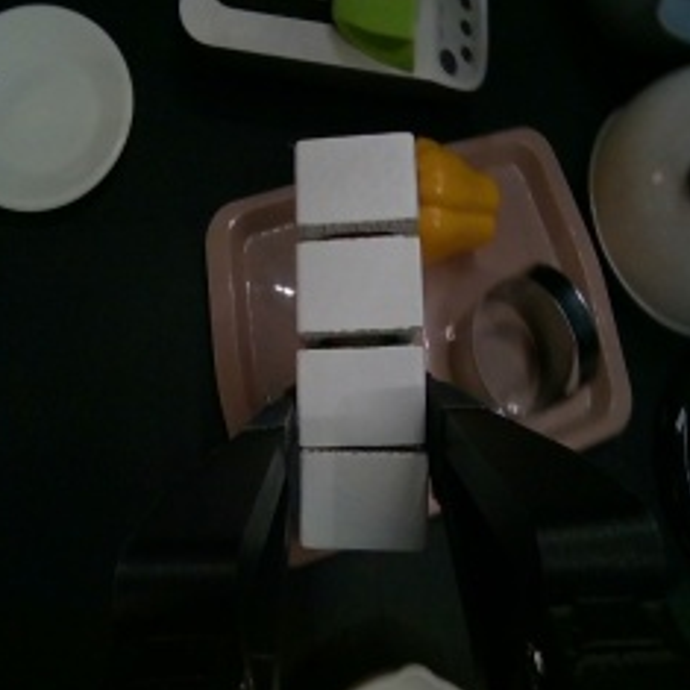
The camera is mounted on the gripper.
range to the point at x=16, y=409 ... 228 mm
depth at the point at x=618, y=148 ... 269 mm
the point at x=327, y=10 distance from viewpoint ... 269 mm
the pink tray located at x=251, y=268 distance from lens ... 260 mm
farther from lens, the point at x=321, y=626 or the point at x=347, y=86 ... the point at x=347, y=86
